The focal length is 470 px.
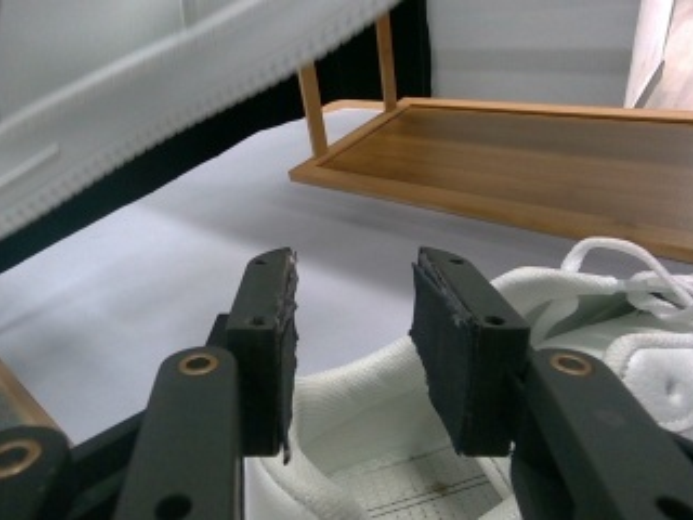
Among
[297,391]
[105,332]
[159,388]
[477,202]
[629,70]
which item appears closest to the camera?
[159,388]

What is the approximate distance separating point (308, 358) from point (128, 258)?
22.8cm

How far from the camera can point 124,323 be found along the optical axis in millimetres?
340

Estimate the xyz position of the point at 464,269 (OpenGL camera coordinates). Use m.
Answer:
(0.024, -0.002, -0.097)

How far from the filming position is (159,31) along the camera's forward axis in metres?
0.17

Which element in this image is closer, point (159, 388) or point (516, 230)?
point (159, 388)

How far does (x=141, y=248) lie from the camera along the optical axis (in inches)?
16.82

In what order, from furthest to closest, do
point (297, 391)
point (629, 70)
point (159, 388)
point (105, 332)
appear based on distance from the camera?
1. point (629, 70)
2. point (105, 332)
3. point (297, 391)
4. point (159, 388)

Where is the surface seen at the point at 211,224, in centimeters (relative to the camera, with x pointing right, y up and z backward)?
(-13.0, 3.4, -44.4)

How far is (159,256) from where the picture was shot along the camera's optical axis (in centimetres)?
41.0

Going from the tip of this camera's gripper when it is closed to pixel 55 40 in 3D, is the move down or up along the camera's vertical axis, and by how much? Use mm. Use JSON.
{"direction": "up", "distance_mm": 88}

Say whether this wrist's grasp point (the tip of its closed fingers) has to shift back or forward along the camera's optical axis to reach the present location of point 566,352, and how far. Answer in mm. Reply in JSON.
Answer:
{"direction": "back", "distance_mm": 36}

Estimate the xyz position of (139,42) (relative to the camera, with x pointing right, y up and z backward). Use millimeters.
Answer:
(-79, 83, -173)

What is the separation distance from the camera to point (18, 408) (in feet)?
0.97

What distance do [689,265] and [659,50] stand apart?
2.20 metres

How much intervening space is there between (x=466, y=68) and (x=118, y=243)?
1.81m

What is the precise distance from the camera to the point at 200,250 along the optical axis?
1.336ft

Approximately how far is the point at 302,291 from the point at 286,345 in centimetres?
25.5

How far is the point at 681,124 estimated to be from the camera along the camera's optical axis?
44.4cm

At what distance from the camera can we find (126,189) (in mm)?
1220

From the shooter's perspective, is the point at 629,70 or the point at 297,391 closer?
the point at 297,391

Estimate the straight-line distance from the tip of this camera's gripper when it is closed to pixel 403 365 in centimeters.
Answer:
6.5

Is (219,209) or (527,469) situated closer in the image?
(527,469)

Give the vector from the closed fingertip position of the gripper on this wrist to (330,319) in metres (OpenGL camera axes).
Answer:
(-0.012, -0.033, -0.197)

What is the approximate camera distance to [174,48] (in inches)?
6.93

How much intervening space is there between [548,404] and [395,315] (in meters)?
0.24

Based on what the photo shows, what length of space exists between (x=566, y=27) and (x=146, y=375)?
184.4 centimetres
